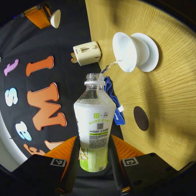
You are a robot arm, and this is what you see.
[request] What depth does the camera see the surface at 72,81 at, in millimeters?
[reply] about 612 millimeters
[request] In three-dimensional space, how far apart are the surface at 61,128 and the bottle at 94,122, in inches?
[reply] about 22.8 inches
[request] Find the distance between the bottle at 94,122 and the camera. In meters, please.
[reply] about 0.096 meters
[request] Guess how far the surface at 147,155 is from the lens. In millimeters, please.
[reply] about 62 millimeters
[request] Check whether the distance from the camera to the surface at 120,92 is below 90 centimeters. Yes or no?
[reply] yes
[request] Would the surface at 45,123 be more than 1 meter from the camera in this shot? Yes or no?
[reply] no
